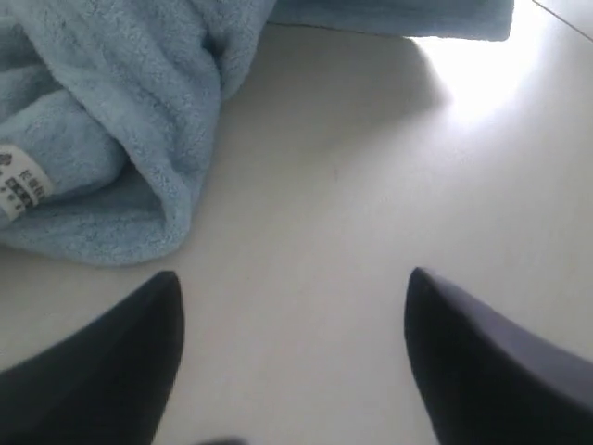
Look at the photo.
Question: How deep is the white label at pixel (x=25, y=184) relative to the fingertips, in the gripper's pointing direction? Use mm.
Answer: Around 71mm forward.

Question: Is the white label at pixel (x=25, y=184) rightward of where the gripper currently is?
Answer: Nope.

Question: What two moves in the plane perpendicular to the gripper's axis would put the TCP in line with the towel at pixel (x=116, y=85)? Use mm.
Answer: Shift 85mm to the left and 47mm up.

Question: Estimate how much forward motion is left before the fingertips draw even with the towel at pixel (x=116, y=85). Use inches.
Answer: 4.7in forward.

